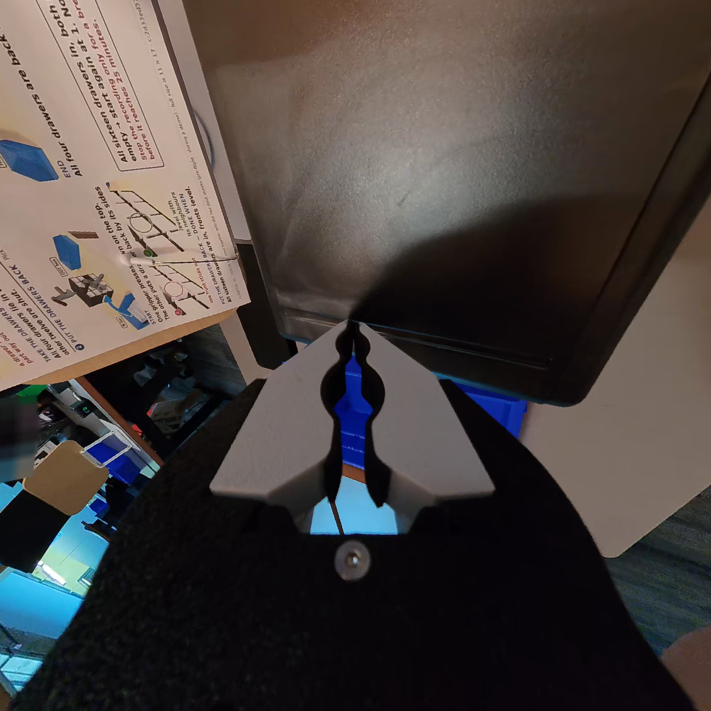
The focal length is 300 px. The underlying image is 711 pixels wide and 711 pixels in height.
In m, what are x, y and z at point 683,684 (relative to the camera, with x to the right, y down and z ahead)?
(0.211, 0.212, 0.192)

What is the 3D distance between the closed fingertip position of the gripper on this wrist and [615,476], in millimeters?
478

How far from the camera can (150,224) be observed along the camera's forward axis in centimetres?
26.6

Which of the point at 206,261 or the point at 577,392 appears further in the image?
the point at 206,261

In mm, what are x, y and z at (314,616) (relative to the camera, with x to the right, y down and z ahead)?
(-6, 38, 44)

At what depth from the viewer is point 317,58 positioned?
3.64 inches

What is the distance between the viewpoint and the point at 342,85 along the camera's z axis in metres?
0.094

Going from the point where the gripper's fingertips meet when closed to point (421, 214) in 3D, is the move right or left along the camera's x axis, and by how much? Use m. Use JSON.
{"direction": "right", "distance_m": 0.024}

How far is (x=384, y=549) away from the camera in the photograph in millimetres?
51

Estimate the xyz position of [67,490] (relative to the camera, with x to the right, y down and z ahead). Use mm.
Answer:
(-1356, 634, 1405)

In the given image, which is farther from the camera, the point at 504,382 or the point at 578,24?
the point at 504,382

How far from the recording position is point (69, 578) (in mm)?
4021

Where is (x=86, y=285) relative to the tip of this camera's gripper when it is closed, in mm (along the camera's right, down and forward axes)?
(-237, -47, 110)

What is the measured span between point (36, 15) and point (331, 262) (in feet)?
0.841

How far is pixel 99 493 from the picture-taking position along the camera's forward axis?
3.687 m

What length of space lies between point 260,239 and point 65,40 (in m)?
0.211

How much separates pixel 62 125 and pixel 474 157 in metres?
0.293

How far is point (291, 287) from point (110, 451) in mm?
2089

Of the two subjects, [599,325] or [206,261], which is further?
[206,261]

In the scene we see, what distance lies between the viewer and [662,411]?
33.1 cm

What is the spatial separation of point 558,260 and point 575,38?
0.053 metres

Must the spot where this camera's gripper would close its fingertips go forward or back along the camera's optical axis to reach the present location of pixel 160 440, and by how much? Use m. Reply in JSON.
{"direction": "forward", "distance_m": 1.621}

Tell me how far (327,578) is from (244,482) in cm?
2.8

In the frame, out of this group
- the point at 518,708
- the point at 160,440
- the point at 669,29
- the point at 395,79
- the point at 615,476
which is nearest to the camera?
the point at 518,708

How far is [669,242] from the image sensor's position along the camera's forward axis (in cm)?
8.5

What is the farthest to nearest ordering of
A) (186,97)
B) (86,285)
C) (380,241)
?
(86,285), (186,97), (380,241)

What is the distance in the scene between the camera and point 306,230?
5.17 inches
